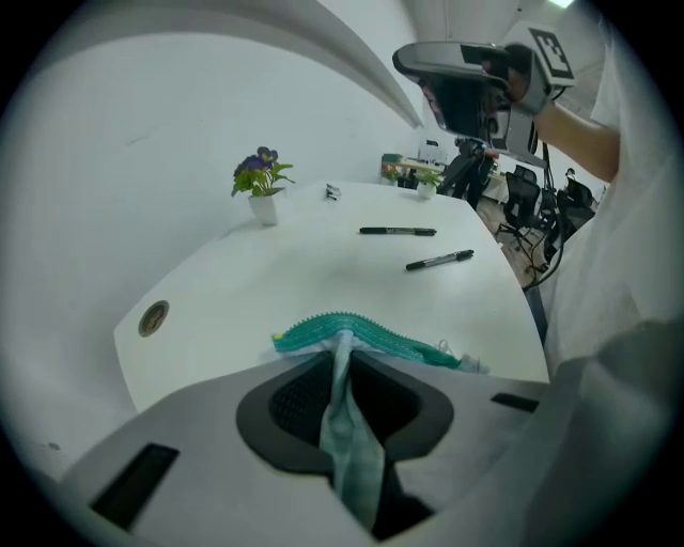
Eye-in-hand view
What is the distance between the camera and the potted purple flower (inches)? Leave out the unit.
=> 11.0
